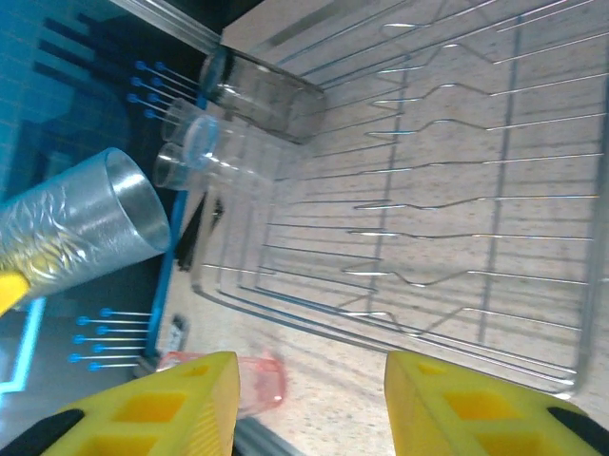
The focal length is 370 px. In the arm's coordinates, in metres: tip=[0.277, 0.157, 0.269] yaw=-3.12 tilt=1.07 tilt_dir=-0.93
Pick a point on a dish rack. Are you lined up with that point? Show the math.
Dish rack: pixel (436, 230)
Where the gripper would land if lowered vertically: (578, 363)
Gap right in the image ≈ -0.089 m
Gap up in the image ≈ 0.122 m
Image right, in the arm's axes = (cos(yaw), sin(yaw)) = (cos(-3.12), sin(-3.12)) = (-1.000, -0.022)
Image up, in the arm's axes = (-sin(yaw), cos(yaw)) = (0.022, -1.000)
Move = gap right × image right + gap up × image up = -0.089 × (-1.000, -0.022) + 0.122 × (0.022, -1.000) = (0.092, -0.120) m
Target = tip + move = (0.277, 0.157) + (0.092, -0.120) = (0.369, 0.037) m
Length of the move = √(0.092² + (-0.120)²) = 0.151 m
Lined up (within 0.02 m)? 0.151 ≥ 0.02, so no
